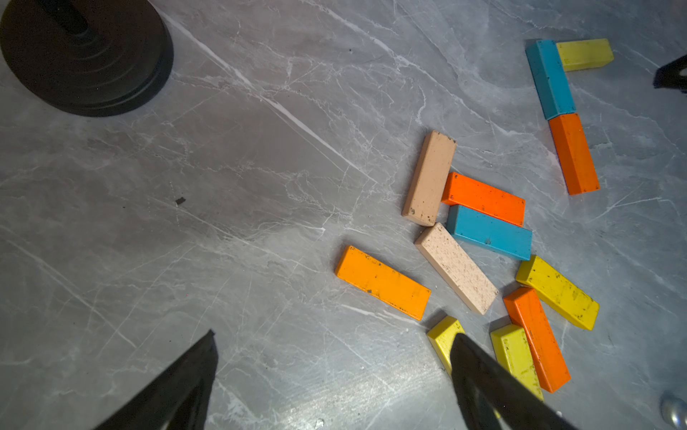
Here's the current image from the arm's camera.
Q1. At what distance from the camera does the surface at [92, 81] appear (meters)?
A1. 0.186

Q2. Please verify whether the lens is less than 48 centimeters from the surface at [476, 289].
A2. yes

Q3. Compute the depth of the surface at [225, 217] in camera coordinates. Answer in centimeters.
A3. 20.7

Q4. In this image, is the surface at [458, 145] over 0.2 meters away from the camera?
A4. yes

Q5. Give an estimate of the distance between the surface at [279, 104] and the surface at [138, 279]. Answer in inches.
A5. 7.2

